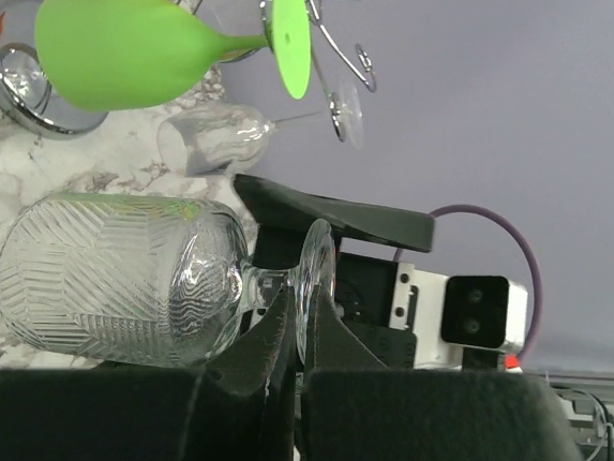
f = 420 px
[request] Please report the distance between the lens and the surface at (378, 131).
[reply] 74.1 centimetres
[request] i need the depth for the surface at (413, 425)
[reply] 3.0 centimetres
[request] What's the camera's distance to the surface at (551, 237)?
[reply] 68.0 centimetres
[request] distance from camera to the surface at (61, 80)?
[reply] 29.8 centimetres
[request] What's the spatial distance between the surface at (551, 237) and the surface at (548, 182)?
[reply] 9.4 centimetres
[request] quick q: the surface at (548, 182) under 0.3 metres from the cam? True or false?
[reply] False
